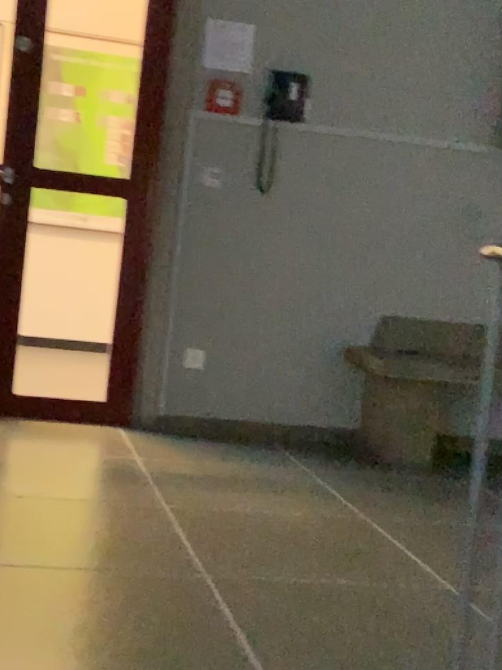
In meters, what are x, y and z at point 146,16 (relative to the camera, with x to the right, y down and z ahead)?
(-0.46, -1.39, 4.66)

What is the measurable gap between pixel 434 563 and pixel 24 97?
264 cm

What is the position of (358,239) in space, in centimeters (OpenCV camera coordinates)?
(49, -44, 492)

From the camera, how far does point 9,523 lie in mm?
3034

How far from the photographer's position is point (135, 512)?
333 centimetres

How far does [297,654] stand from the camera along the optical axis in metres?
2.32

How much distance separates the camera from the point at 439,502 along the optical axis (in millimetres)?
4015

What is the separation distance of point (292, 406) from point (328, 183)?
1023 mm

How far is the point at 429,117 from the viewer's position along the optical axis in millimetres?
4932

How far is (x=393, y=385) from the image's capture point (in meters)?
4.62

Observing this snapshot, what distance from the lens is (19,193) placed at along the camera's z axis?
460 cm

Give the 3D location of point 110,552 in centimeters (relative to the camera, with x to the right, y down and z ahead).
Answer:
(-38, 59, 288)

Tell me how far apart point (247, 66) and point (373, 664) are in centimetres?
308

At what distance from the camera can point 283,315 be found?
192 inches

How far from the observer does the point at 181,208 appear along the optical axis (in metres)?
4.72
